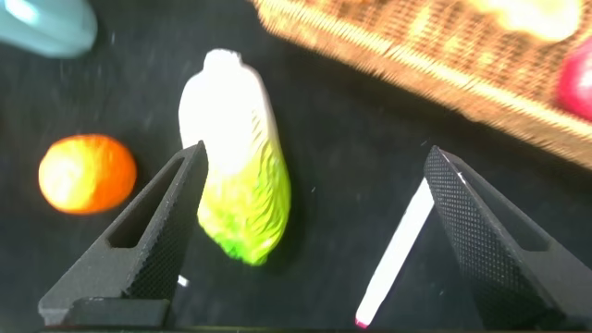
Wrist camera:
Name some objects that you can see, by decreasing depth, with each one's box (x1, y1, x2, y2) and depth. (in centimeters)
- light blue cup: [0, 0, 97, 58]; 26.9 cm
- orange fruit: [39, 134, 137, 214]; 25.8 cm
- white marker: [355, 179, 434, 328]; 25.8 cm
- wicker basket: [253, 0, 592, 169]; 24.6 cm

